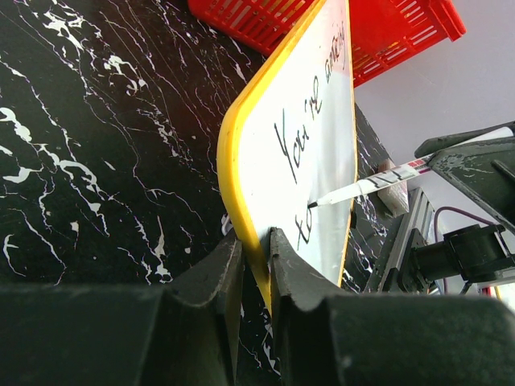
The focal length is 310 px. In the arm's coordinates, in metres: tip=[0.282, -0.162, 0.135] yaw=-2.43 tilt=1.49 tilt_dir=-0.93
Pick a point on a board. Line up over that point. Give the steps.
Board: at (286, 149)
Going straight down, the gripper lands at: (254, 236)
Error right in the picture ≈ 0.005 m
Error up in the picture ≈ 0.046 m
Picture right, in the arm's axes = (cos(yaw), sin(yaw)) = (cos(-2.43), sin(-2.43)) = (-0.757, -0.653)
Picture up, in the arm's axes = (-sin(yaw), cos(yaw)) = (0.653, -0.757)
Move = error right × picture right + error up × picture up = 0.005 × (-0.757, -0.653) + 0.046 × (0.653, -0.757) = (0.026, -0.038) m
Target = tip + move = (0.282, -0.162) + (0.026, -0.038) = (0.308, -0.200) m
Length of the move = √(0.026² + (-0.038)²) = 0.046 m
Lined up already (within 0.02 m)? 0.046 ≥ 0.02, so no
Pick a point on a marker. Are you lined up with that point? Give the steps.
Marker: at (415, 168)
Going straight down, the gripper lands at: (254, 236)
Error right in the picture ≈ 0.085 m
Error up in the picture ≈ 0.056 m
Picture right, in the arm's axes = (cos(yaw), sin(yaw)) = (cos(-2.43), sin(-2.43)) = (-0.757, -0.653)
Picture up, in the arm's axes = (-sin(yaw), cos(yaw)) = (0.653, -0.757)
Move = error right × picture right + error up × picture up = 0.085 × (-0.757, -0.653) + 0.056 × (0.653, -0.757) = (-0.028, -0.098) m
Target = tip + move = (0.282, -0.162) + (-0.028, -0.098) = (0.254, -0.260) m
Length of the move = √((-0.028)² + (-0.098)²) = 0.102 m
Lined up (within 0.02 m)? 0.102 ≥ 0.02, so no
